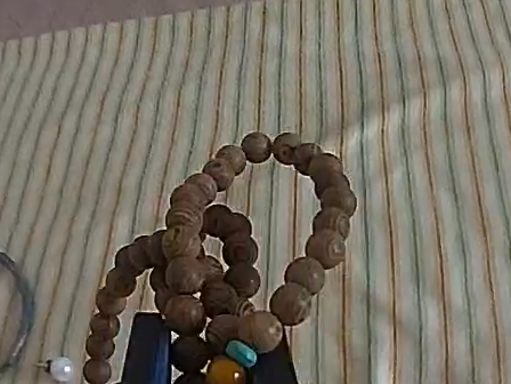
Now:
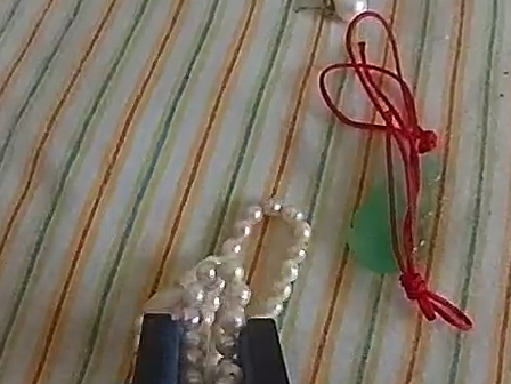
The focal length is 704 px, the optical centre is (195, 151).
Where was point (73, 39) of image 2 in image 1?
out of view
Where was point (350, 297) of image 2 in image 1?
out of view
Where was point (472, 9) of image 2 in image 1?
out of view
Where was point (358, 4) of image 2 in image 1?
out of view
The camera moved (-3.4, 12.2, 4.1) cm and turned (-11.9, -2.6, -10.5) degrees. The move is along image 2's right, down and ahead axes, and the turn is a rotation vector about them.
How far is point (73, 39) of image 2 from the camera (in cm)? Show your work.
In image 1: out of view, so can't triangulate
Estimated depth ≈ 18.7 cm
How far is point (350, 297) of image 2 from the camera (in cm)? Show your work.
In image 1: out of view, so can't triangulate
Estimated depth ≈ 14.2 cm
